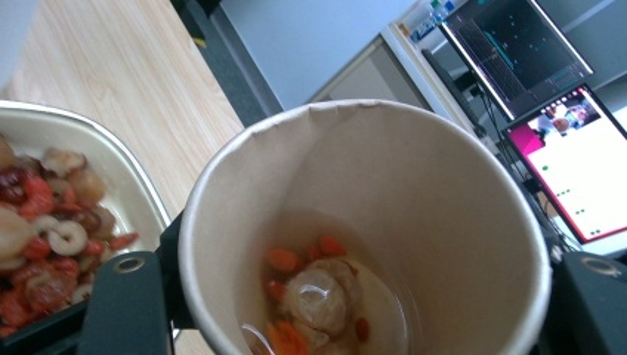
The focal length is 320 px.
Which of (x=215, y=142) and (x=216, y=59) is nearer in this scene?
(x=215, y=142)

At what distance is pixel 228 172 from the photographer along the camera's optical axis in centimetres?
8.4

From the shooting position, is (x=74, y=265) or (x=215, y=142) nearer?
(x=74, y=265)

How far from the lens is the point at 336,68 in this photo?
150.7 cm

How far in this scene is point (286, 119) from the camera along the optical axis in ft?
0.30

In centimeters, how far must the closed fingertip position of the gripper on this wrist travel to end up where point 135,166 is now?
13.0

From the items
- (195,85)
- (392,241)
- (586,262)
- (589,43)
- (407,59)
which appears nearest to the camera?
(586,262)

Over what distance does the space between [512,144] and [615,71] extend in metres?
0.63

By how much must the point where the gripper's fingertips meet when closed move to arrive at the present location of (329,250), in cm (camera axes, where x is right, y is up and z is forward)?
(-0.2, -2.3, 1.6)

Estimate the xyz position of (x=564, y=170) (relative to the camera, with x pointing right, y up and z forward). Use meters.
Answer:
(1.141, 0.030, 1.445)

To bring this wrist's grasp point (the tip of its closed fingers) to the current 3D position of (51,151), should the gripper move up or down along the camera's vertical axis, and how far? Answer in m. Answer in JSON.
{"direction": "up", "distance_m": 0.020}

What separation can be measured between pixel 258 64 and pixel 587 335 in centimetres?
182.7

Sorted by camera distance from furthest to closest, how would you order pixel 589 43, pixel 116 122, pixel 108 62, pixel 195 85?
pixel 589 43 → pixel 195 85 → pixel 108 62 → pixel 116 122

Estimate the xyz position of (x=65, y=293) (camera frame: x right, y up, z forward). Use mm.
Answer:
(-97, -46, 126)

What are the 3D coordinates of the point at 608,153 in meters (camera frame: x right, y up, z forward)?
(1.261, 0.104, 1.360)

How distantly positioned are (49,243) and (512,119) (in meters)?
1.83

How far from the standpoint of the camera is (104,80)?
354 millimetres

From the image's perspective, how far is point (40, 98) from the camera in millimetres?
294

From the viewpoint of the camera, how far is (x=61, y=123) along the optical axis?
0.549 feet

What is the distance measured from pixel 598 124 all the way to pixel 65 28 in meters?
1.81

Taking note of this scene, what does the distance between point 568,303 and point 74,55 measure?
0.44 meters

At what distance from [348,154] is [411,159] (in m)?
0.02

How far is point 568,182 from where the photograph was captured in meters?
1.44

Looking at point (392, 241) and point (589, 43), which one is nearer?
point (392, 241)

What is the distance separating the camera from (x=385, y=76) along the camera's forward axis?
142.2 centimetres

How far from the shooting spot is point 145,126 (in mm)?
361

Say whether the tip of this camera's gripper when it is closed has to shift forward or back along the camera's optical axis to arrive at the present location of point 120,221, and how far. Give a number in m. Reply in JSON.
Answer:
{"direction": "forward", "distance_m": 0.071}
